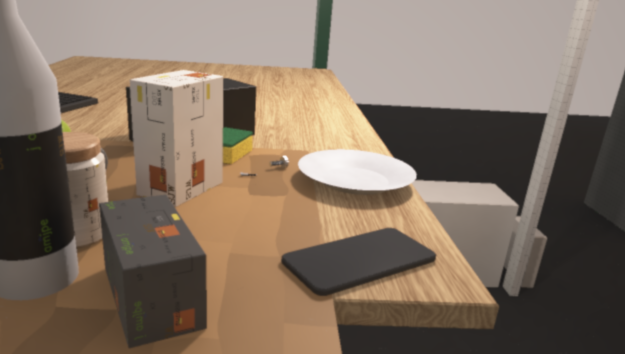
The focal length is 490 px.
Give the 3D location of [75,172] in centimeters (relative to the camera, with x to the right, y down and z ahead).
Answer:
(-23.5, -0.5, 47.6)

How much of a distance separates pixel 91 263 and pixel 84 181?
0.272 ft

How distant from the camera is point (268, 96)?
1303 millimetres

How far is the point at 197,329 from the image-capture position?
15.82 inches

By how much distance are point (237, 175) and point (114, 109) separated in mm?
475

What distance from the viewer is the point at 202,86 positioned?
24.47 inches

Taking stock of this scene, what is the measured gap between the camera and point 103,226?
44.0 cm

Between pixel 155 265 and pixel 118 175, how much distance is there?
390 mm

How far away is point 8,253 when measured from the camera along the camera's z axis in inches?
15.87

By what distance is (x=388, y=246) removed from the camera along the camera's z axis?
1.816 ft

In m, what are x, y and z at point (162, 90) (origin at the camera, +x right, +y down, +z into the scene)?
(-0.178, -0.102, 0.578)

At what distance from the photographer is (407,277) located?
1.678 ft

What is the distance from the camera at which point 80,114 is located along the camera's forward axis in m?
1.006

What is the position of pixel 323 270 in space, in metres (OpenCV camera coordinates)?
(0.011, 0.094, 0.494)

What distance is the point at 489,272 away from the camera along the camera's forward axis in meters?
2.020
